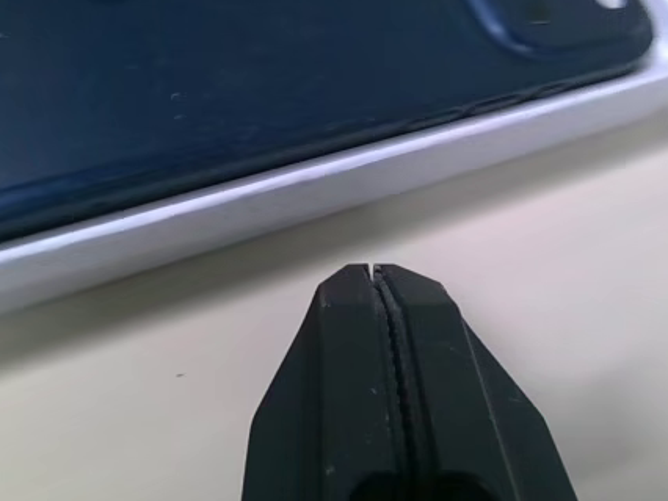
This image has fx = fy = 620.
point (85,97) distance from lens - 9.5 cm
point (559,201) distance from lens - 13.6 cm
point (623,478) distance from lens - 11.1 cm
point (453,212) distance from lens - 12.8 cm
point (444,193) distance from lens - 13.0 cm
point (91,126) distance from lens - 9.4 cm
